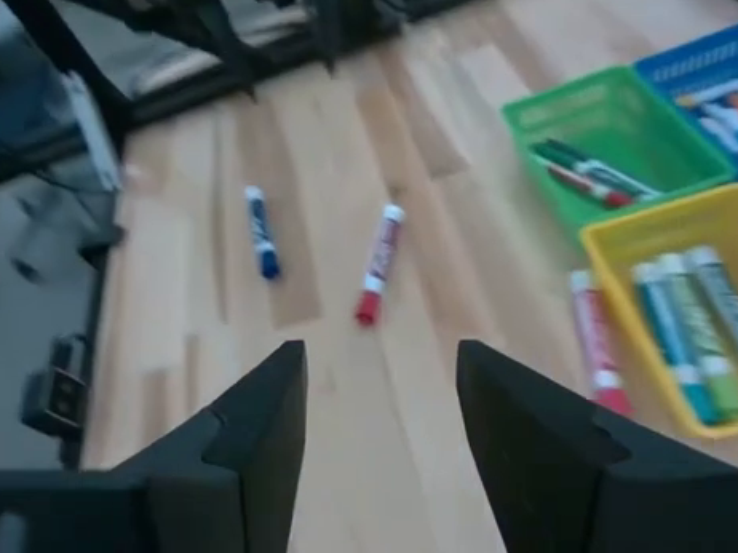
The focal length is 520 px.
Suppose the red marker at pixel column 392, row 219 stays put and the gripper edges right from the camera's view. Does the gap between them shrink? yes
If I poke the green marker at pixel column 726, row 387 on its right side, will it slide toward the centre of the photo? yes
If paper is unrolled rightward across the image from beyond both, which of the red marker at pixel column 392, row 219 or the green marker at pixel column 726, row 387 vanishes under it second? the green marker
If this photo were converted to a disparity image with closer points shown lighter, which would be lighter, the green marker at pixel column 726, row 387 or the red marker at pixel column 392, row 219? the green marker
